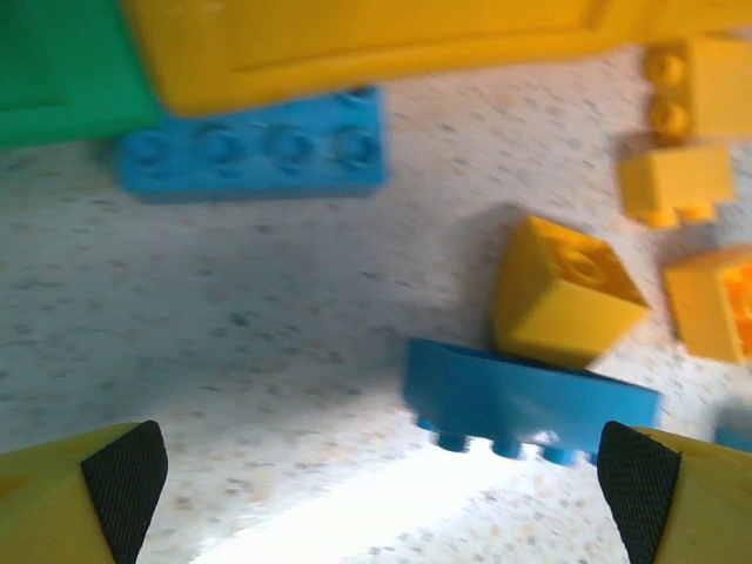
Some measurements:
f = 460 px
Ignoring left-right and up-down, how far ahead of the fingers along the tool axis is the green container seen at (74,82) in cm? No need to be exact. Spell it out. Two centimetres
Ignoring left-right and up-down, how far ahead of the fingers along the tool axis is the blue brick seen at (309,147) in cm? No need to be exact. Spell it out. Five centimetres
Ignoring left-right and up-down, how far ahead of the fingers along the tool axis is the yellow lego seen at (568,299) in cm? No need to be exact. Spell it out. Four centimetres
